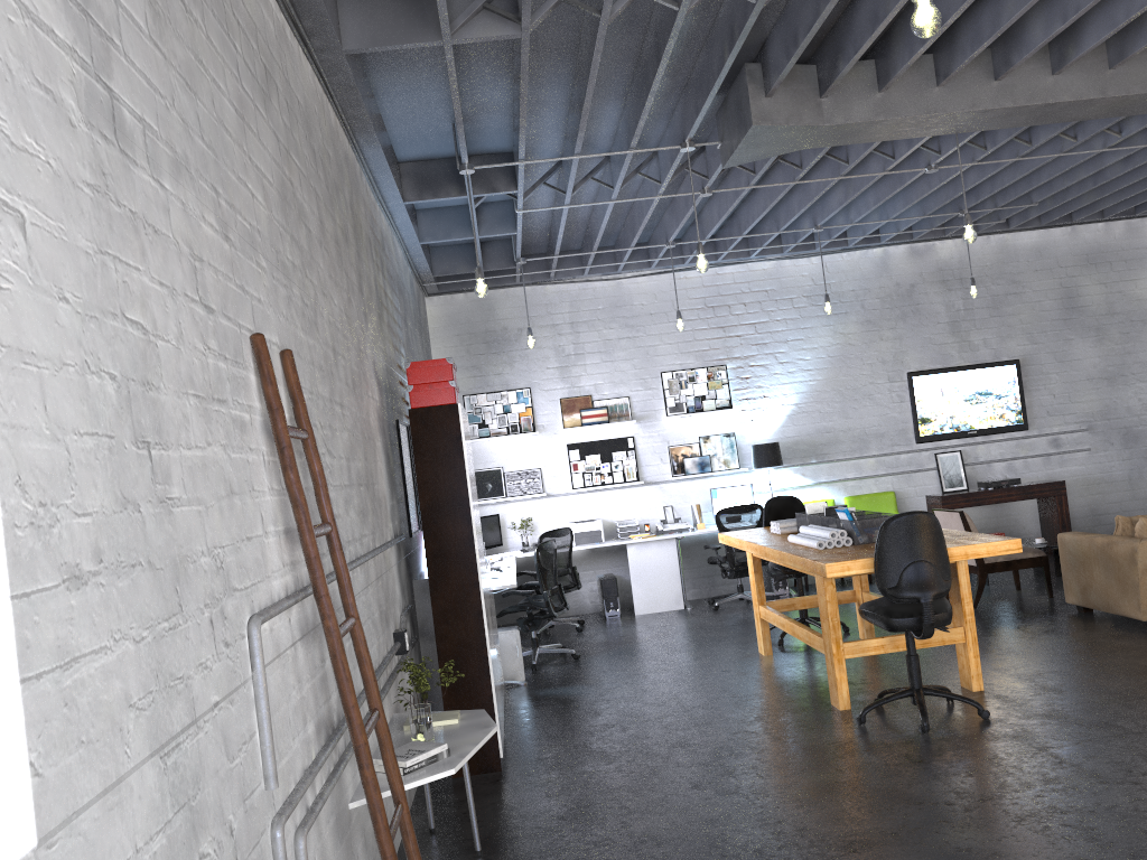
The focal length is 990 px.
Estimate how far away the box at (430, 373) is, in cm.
561.7
